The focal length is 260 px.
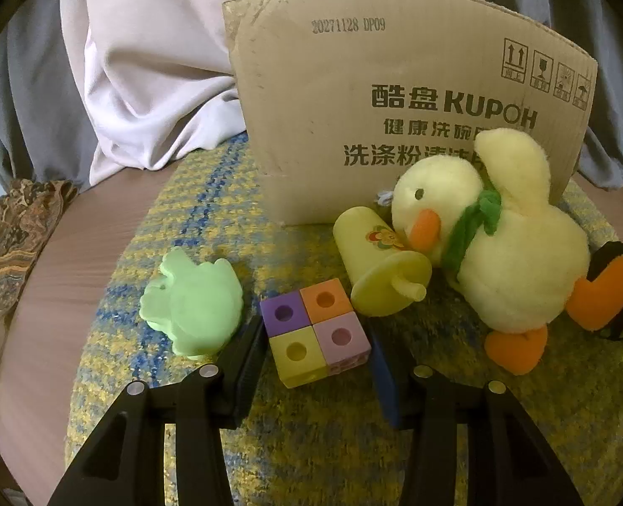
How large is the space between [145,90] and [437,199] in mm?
402

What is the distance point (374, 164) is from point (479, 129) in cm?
6.8

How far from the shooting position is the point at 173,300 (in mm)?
116

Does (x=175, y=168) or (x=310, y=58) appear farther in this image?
(x=175, y=168)

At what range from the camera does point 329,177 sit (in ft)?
0.495

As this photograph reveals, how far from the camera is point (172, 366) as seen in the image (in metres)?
0.126

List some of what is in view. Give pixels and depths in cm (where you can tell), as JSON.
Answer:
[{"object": "four-coloured cube block", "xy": [314, 331], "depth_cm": 10.5}, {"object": "plush duck", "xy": [499, 241], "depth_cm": 8.5}, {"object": "patterned cloth", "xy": [12, 245]}, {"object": "yellow toy bottle", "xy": [381, 262], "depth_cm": 10.8}, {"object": "green hand-shaped toy", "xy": [193, 298], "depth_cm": 12.0}, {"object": "cardboard box", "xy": [402, 99], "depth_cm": 10.7}]

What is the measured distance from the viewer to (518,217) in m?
0.081

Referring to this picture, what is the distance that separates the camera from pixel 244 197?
22.7cm

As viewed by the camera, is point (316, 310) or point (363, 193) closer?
point (316, 310)

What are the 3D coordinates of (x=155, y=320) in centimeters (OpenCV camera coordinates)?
(-7.8, 3.3, 10.9)

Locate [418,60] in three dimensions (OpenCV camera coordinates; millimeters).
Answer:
(50, -92, 89)

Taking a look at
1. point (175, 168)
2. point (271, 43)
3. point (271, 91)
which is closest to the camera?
point (271, 43)

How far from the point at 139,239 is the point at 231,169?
126mm

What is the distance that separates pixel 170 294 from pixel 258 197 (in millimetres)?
132

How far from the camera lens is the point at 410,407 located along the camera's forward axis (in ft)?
0.206

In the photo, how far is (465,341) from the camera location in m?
0.115

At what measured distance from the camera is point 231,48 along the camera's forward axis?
0.093 meters
